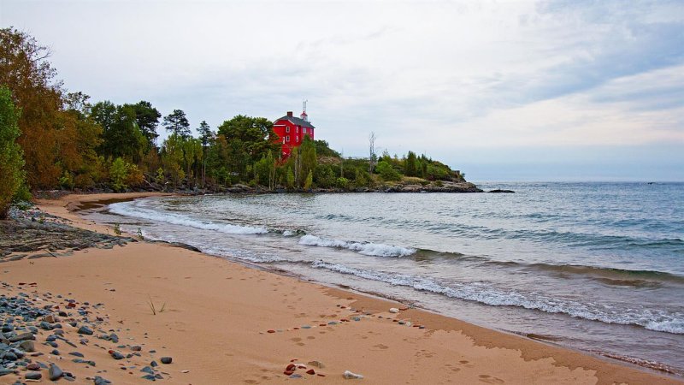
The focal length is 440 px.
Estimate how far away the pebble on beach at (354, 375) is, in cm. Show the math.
Endpoints: (342, 375), (363, 376)
Actual span ≈ 23.1 cm
Span in the image = √((363 − 342)² + (376 − 375)²) = 21 px
Distance from the camera = focal length × actual span / span in the image = 440 × 23.1 / 21 = 484.0 cm
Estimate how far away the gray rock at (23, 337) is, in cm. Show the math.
Endpoints: (8, 339), (35, 337)
Actual span ≈ 25.2 cm
Span in the image = √((35 − 8)² + (339 − 337)²) = 27 px
Distance from the camera = focal length × actual span / span in the image = 440 × 25.2 / 27 = 410.7 cm
